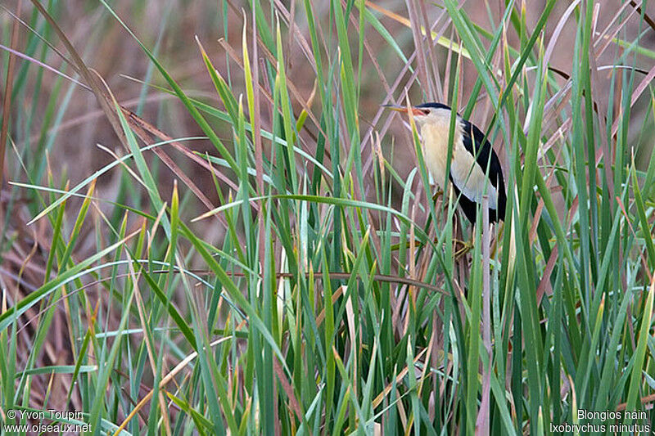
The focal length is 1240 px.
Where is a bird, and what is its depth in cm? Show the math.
Position in the image: (462, 161)
Opposite edges: (419, 105), (504, 217)
Size in pixels = √((504 − 419)² + (217 − 105)²) = 141 px
True size ≈ 19.0 cm
Depth = focal length × true size / size in pixels = 1240 × 19.0 / 141 = 167.1 cm
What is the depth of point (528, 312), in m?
1.250
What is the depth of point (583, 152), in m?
1.298
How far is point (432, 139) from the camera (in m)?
1.727
